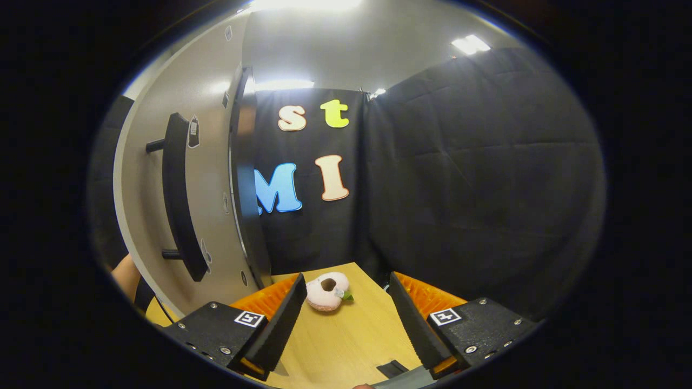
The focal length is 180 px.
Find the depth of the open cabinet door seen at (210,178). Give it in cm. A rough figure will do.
Roughly 21cm
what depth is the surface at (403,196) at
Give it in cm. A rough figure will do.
Roughly 78cm
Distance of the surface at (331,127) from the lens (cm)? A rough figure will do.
Roughly 94cm
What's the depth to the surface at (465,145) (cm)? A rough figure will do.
Roughly 52cm
